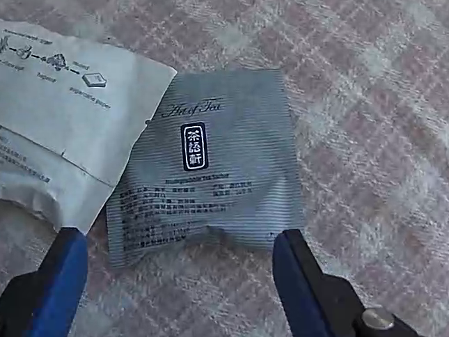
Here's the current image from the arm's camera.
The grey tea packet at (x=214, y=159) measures 7 cm across.
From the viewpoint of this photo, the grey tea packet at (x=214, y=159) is 16 cm away.
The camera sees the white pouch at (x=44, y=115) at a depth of 15 cm.
